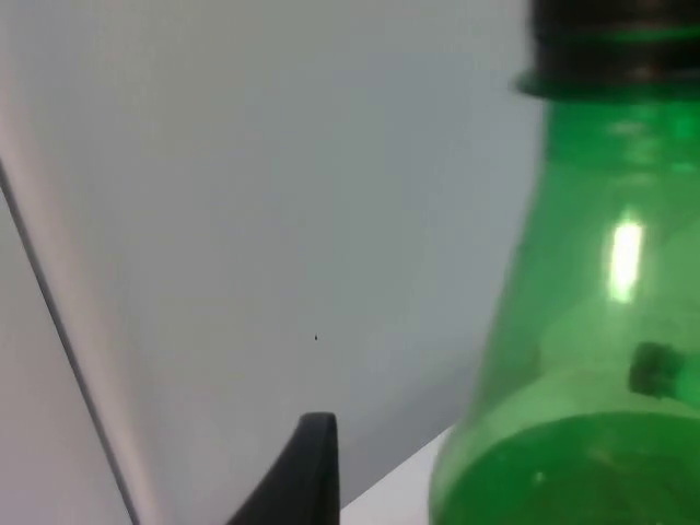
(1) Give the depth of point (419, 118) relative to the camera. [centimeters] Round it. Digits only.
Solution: 35
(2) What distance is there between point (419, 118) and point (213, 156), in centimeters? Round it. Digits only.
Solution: 12
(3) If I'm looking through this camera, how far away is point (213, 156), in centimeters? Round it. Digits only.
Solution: 28
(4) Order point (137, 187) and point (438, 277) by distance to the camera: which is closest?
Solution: point (137, 187)
